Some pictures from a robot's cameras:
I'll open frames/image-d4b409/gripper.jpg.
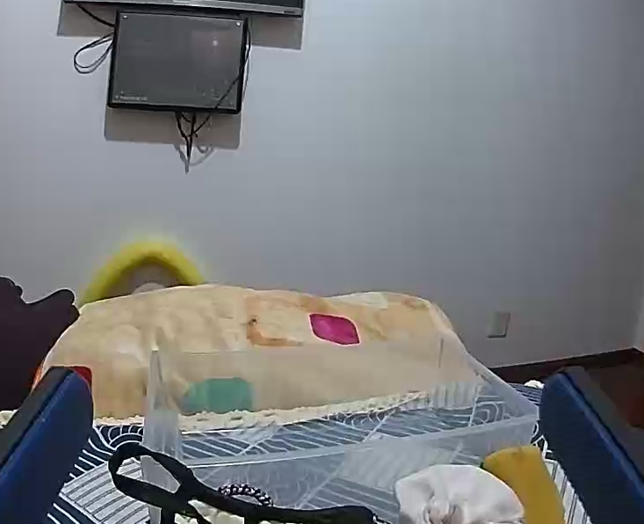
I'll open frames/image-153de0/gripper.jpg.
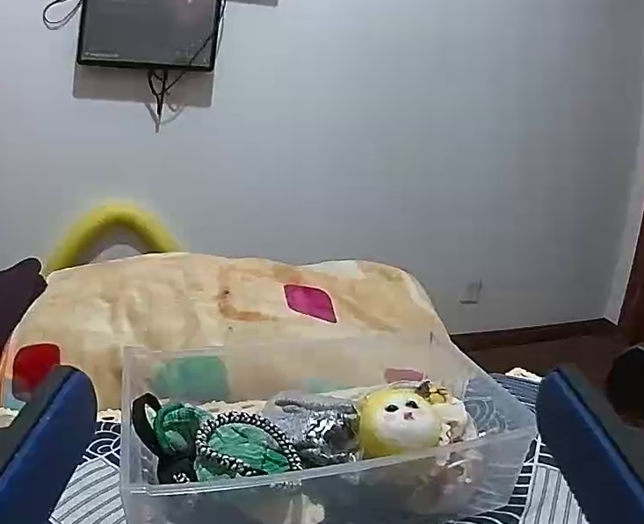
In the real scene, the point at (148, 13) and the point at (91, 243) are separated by 69 cm, point to point.
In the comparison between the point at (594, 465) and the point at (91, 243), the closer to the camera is the point at (594, 465).
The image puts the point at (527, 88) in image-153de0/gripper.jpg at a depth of 185 cm.
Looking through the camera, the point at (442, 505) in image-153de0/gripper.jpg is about 32 cm away.
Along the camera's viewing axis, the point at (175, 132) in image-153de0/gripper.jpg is 153 cm out.
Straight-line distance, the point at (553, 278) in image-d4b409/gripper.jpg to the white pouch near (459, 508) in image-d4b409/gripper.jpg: 199 cm.
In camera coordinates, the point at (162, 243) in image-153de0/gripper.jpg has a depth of 159 cm.
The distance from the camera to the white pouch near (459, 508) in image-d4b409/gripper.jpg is 26 cm.
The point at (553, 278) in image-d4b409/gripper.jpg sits 205 cm from the camera.
